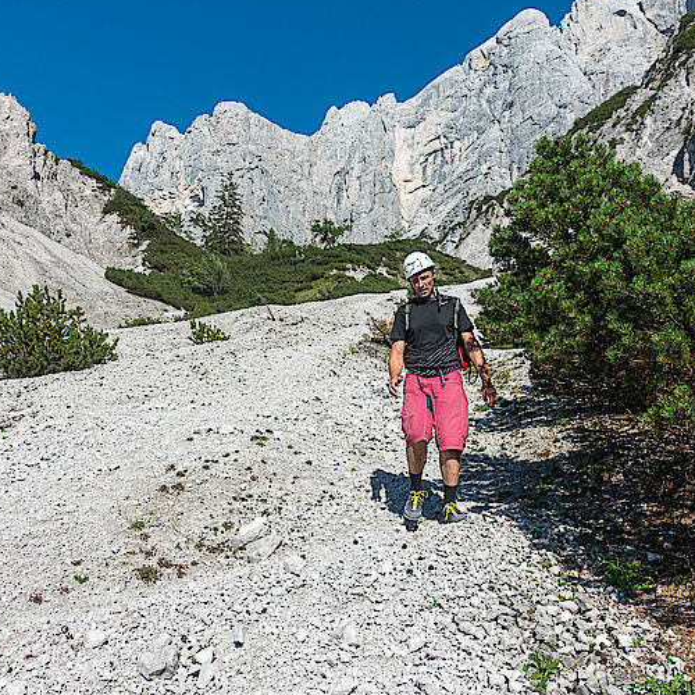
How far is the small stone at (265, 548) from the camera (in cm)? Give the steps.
Edge pixels: (246, 556), (283, 538)
True span ~ 42.8 cm
Span in the image = sqrt((283 - 246)**2 + (556 - 538)**2) = 41 px
Focal length ~ 520 px
Depth = focal length * true span / span in the image = 520 * 42.8 / 41 = 542.8 cm
